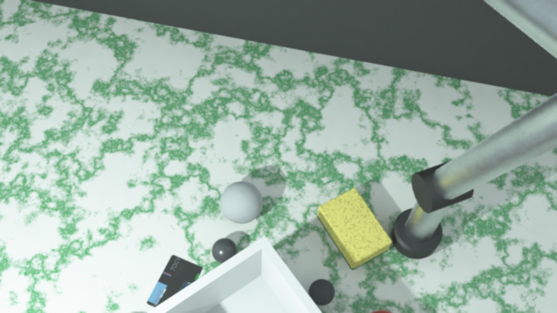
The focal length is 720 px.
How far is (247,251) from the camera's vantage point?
1.008 m

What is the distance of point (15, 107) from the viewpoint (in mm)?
1243

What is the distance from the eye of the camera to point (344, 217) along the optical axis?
3.690 ft

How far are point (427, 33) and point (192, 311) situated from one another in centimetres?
59.0

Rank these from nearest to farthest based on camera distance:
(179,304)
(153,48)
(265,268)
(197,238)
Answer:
1. (179,304)
2. (265,268)
3. (197,238)
4. (153,48)

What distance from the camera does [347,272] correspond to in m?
1.124

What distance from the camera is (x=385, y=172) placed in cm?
120.6

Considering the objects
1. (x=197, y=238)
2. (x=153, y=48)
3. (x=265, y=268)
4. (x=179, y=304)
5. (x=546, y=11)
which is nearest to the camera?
(x=546, y=11)

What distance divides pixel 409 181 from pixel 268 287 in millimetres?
297

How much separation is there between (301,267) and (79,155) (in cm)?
41.3

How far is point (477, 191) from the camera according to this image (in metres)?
1.195

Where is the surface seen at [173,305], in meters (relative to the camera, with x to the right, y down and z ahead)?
(-0.141, 0.199, 0.970)

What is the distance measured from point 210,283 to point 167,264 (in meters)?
0.153

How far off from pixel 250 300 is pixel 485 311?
1.170ft

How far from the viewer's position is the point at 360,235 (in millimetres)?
1111

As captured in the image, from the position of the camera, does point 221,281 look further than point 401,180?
No

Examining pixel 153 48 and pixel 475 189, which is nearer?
pixel 475 189

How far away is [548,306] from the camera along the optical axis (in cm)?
110.8

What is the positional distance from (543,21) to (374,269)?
1.914ft

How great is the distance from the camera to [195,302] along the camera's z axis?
3.325ft

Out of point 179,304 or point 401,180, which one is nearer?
point 179,304

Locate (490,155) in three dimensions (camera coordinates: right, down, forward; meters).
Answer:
(0.227, -0.001, 0.778)

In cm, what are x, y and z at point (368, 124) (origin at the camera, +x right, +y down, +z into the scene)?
(15.6, -5.5, 124.9)
